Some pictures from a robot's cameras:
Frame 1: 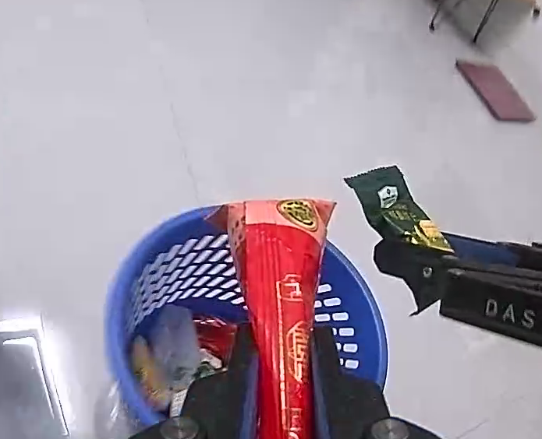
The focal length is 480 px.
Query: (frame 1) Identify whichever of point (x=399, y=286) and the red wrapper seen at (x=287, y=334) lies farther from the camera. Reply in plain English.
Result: That would be point (x=399, y=286).
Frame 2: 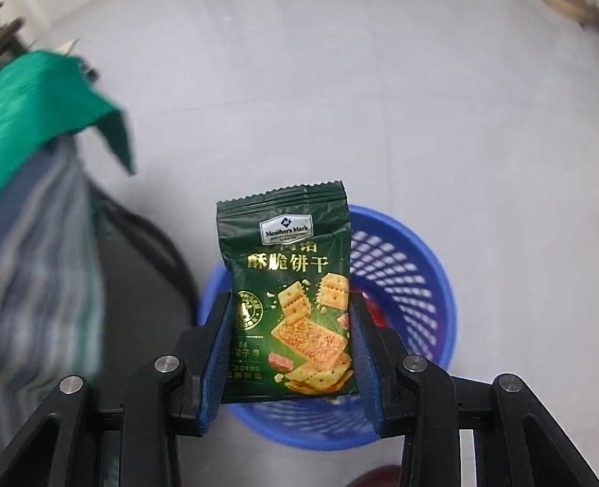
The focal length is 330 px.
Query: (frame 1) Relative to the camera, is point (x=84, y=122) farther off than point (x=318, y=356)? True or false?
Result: True.
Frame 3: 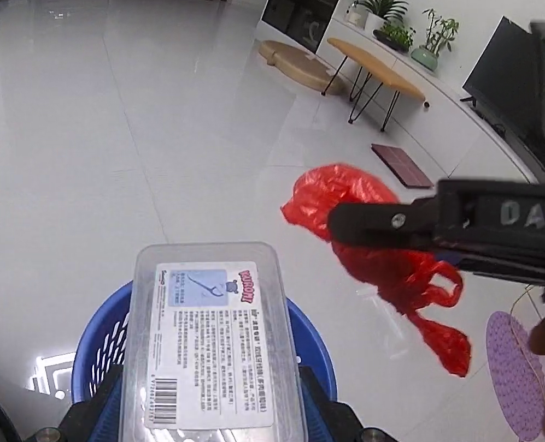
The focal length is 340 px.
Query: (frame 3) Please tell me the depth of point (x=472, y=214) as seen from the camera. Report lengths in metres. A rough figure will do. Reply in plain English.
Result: 0.09m from the camera.
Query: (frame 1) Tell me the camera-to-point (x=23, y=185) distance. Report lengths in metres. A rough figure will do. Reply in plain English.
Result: Its depth is about 0.66m.
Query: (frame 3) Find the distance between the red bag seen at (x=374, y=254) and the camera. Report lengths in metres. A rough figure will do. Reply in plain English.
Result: Roughly 0.15m.
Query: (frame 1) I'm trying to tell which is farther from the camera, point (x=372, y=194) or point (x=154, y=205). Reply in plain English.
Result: Point (x=154, y=205) sits farther back.
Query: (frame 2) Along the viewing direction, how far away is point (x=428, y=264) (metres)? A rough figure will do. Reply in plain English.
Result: Its depth is about 0.31m.
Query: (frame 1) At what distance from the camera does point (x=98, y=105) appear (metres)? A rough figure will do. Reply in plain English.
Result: 0.81m.
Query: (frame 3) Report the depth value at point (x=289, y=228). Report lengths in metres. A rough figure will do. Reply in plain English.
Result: About 0.84m.
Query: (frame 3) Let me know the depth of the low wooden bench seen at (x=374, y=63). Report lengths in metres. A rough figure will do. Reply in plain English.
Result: About 1.49m from the camera.
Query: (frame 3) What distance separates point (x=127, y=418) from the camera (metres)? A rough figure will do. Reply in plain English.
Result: Its depth is about 0.08m.
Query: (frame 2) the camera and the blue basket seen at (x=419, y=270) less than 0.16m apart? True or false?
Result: False.
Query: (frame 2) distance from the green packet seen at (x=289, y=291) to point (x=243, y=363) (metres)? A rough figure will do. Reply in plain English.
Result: approx 0.03m
